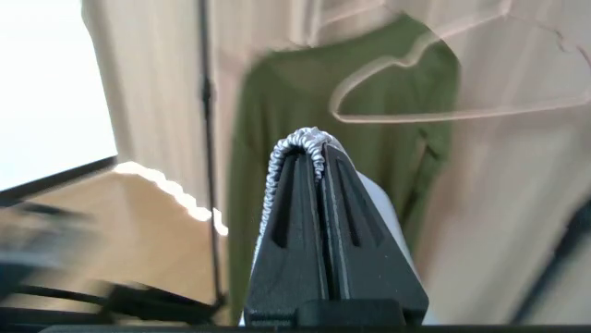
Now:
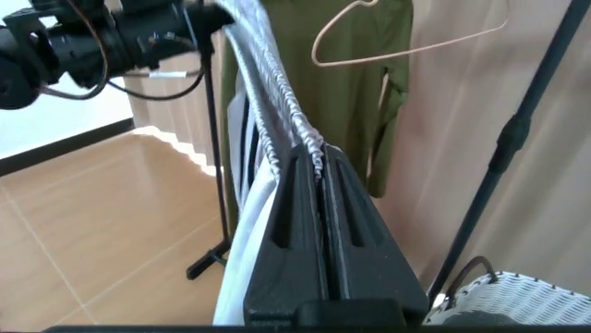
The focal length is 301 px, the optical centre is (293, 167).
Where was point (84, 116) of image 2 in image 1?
[63, 154]
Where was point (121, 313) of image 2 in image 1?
out of view
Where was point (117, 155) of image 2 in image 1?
[98, 199]
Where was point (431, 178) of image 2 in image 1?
[457, 245]
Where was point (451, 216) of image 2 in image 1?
[477, 286]
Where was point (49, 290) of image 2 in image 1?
out of view
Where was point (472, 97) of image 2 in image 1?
[507, 163]
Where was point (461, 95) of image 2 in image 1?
[495, 160]
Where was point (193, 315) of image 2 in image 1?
out of view
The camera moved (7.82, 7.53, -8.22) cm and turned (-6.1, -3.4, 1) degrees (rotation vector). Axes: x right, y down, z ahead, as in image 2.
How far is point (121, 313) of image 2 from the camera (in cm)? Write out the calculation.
Same point in image 1: out of view, so can't triangulate
Depth ≈ 94.5 cm
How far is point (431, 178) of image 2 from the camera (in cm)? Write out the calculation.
Same point in image 1: (457, 245)
Lens distortion: small
Without the rotation = (457, 245) rotated by (6.1, 3.4, -1) degrees = (478, 211)
Disparity in x = 478 - 431 = 47 px
Pixels from centre = 478 - 293 = 185 px
Depth = (focal length · move right - pixels from centre · move ahead) / disparity = (301 · 7.82 - 185 · (-8.22)) / 47 = (2353.82 - (-1520.7)) / 47 = 3874.52 / 47 = 82.4 cm
